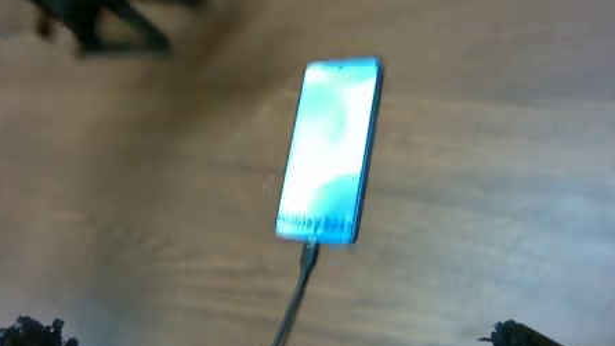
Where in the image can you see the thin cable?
[289, 313]

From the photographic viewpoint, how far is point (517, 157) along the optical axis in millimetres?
324

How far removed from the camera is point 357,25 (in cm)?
41.8

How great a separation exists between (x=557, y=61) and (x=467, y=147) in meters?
0.084

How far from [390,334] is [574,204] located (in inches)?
6.01

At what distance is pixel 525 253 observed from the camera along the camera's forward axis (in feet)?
1.002

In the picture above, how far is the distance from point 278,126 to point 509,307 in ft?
0.805

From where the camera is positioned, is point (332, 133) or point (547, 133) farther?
point (332, 133)

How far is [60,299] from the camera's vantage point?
52.2 cm

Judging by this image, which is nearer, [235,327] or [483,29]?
[483,29]

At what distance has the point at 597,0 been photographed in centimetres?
32.7

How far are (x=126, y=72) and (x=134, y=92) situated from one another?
3.9cm

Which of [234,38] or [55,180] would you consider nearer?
[234,38]

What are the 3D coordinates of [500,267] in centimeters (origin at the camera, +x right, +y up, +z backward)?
(13.1, -6.4, -31.0)

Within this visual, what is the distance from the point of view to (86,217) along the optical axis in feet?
1.756

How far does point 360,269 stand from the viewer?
1.167 ft

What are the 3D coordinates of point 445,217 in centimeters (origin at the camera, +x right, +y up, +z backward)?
(10.1, -3.3, -33.6)

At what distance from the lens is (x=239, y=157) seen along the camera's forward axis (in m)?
0.442
